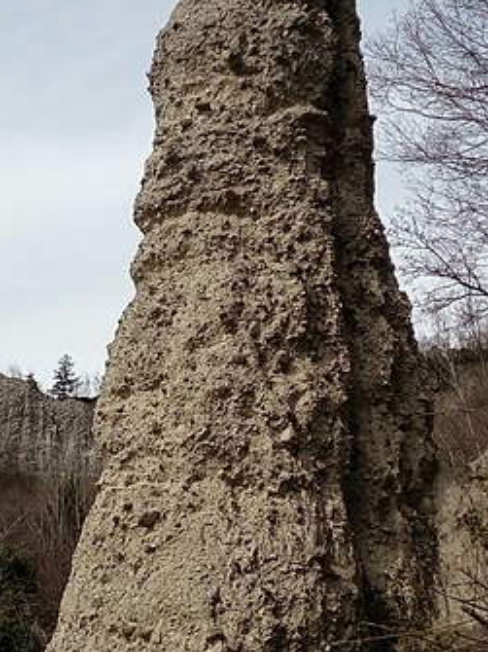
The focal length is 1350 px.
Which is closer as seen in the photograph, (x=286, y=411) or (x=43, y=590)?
(x=286, y=411)

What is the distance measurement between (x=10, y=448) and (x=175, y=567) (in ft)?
109

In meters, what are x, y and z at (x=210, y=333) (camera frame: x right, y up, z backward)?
(-0.18, -0.04, -7.41)

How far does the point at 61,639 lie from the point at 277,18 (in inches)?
154

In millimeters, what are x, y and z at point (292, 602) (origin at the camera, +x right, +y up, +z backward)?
(238, -1351, -6539)

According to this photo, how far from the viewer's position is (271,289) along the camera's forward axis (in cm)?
753

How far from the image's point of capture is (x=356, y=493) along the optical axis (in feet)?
24.4

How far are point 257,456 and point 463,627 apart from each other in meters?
1.35

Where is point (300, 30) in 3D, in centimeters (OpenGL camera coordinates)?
(33, 178, -828)

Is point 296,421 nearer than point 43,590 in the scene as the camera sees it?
Yes

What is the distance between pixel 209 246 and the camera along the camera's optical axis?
7782mm

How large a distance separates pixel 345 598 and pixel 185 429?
4.09 ft

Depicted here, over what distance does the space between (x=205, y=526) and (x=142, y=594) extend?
1.57ft

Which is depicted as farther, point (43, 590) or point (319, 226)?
point (43, 590)

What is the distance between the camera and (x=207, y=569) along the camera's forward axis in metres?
6.67

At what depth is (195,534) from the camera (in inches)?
269

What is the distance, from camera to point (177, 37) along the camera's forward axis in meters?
8.55

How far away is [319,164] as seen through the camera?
318 inches

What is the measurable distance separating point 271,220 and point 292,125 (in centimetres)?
63

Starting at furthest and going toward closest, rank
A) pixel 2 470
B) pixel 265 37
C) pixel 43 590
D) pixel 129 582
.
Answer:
pixel 2 470 > pixel 43 590 > pixel 265 37 > pixel 129 582

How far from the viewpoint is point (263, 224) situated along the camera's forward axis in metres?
7.79

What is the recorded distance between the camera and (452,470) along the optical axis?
8.13 meters

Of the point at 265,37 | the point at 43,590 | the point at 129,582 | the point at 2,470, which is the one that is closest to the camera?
the point at 129,582
